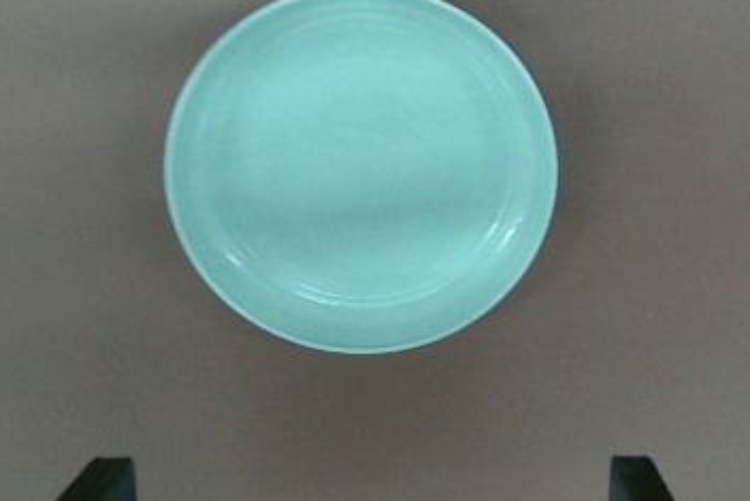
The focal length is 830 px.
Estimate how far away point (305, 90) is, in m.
0.424
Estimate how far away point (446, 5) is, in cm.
39.8
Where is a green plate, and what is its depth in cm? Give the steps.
Location: (361, 154)
Edge pixels: (165, 169), (555, 169)
Size in pixels = 555 - 165 = 390 px
True size ≈ 19.7 cm
Distance = focal length * true size / size in pixels = 830 * 19.7 / 390 = 41.9 cm
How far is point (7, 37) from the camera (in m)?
0.411
